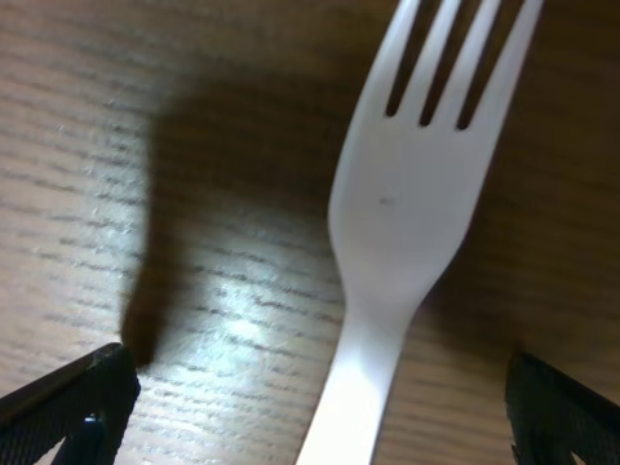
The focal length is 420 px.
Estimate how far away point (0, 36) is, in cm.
7.2
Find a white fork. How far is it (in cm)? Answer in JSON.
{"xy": [412, 167], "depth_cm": 7.7}
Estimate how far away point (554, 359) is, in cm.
9.5
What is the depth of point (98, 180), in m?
0.082
